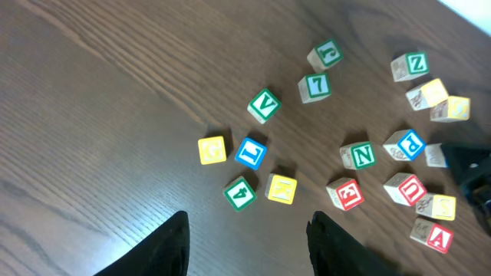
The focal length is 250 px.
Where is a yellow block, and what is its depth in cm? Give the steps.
Position in the image: (210, 145)
Opposite edges: (210, 137), (214, 163)
Size in the image = √((214 - 210)² + (163 - 137)²) = 26 px
Physical size ≈ 3.1 cm
Distance from the camera = focal length · physical size / size in the image = 250 · 3.1 / 26 = 29.8 cm
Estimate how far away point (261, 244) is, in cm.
32.3
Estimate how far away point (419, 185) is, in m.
0.314
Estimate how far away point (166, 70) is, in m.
0.329
